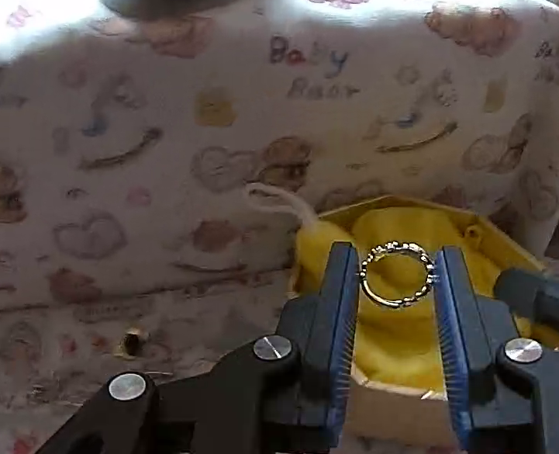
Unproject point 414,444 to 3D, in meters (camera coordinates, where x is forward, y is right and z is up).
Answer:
(0.187, 0.052, -0.097)

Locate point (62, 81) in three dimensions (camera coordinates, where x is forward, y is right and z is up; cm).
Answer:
(15.8, -8.3, 4.8)

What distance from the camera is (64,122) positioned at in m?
0.170

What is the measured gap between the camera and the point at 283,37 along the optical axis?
0.534 feet

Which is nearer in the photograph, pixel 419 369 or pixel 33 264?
pixel 419 369

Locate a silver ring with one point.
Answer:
[398, 275]

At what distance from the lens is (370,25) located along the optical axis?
167 mm

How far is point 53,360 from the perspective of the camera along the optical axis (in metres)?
0.224

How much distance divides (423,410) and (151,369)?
0.130 meters

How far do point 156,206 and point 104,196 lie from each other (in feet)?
0.081

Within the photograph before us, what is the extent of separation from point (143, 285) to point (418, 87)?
17.1 centimetres

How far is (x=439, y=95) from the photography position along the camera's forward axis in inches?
7.54

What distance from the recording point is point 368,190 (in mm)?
237

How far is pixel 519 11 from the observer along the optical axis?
0.576 feet

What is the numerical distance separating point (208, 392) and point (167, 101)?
126 mm

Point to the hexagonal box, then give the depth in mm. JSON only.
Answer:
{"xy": [394, 414], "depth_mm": 168}

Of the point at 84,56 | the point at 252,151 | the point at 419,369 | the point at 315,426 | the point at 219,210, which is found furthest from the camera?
the point at 219,210

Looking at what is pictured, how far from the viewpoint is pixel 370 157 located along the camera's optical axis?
21.7 cm
